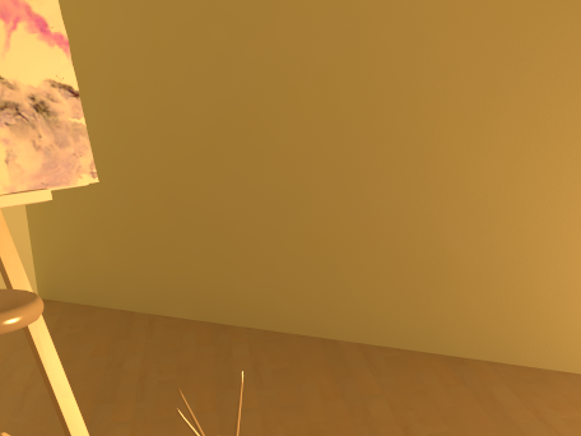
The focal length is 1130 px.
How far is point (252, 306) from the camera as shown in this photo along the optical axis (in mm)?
4437

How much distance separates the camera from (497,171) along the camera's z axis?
362cm

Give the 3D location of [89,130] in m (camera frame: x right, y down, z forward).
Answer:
(-0.84, -0.36, 4.88)

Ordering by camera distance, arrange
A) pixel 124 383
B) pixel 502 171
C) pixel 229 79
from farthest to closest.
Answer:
1. pixel 229 79
2. pixel 124 383
3. pixel 502 171

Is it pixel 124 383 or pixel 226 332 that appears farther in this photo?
pixel 226 332

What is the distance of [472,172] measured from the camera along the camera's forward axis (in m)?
3.68

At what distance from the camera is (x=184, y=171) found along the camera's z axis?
4.56 meters

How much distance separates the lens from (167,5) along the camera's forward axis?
445 cm

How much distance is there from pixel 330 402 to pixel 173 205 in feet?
4.71

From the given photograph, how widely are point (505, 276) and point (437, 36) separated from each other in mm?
803

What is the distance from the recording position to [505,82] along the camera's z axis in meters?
3.55

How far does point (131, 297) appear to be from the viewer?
490 centimetres

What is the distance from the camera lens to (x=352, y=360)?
3.91 m

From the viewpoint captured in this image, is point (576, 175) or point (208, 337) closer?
point (576, 175)

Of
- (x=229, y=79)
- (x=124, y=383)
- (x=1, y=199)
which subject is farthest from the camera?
(x=229, y=79)

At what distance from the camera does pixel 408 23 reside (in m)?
3.75

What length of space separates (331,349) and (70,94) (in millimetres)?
1354

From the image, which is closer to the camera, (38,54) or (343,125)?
(38,54)

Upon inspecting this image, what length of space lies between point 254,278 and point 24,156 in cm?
140

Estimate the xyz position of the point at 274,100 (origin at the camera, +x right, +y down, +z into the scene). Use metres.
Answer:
(-0.05, -0.42, 4.18)

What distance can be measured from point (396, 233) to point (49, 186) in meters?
1.26

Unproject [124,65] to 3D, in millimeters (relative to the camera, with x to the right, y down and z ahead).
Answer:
(-661, -604, 4669)

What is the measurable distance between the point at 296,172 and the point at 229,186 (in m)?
0.35
